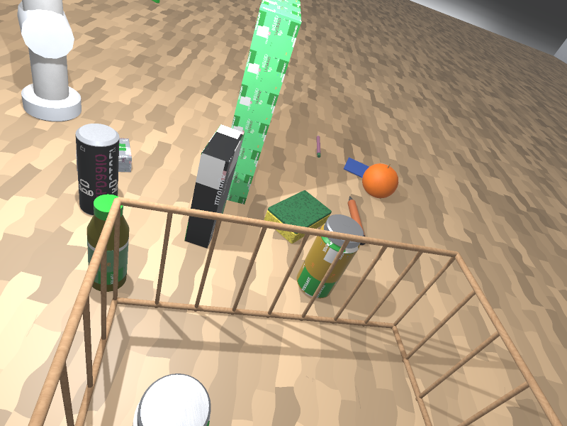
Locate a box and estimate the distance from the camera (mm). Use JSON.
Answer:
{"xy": [213, 182], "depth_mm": 505}

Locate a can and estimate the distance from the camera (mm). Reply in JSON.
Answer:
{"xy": [96, 163], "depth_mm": 501}

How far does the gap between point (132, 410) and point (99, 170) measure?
1.003ft

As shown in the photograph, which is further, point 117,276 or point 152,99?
point 152,99

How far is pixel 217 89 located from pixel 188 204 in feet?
1.644

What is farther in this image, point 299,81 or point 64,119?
point 299,81

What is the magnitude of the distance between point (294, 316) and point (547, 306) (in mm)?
556

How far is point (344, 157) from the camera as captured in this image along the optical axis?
953mm

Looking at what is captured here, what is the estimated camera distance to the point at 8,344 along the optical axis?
399 mm

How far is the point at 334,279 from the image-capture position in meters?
0.545

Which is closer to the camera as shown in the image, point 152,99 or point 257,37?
point 257,37

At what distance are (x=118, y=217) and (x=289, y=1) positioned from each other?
0.412 metres

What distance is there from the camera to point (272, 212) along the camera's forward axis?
65.3cm

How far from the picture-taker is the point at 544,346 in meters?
0.653

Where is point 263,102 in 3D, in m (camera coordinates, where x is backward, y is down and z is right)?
(-0.564, -0.167, -0.031)

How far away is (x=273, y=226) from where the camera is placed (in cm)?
40.4

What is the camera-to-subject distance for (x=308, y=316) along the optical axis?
536mm

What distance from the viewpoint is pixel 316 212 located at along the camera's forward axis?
2.260ft

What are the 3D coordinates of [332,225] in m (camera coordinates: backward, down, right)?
(-0.509, 0.017, 0.068)

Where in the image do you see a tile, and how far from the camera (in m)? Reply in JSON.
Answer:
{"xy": [355, 167], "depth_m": 0.926}
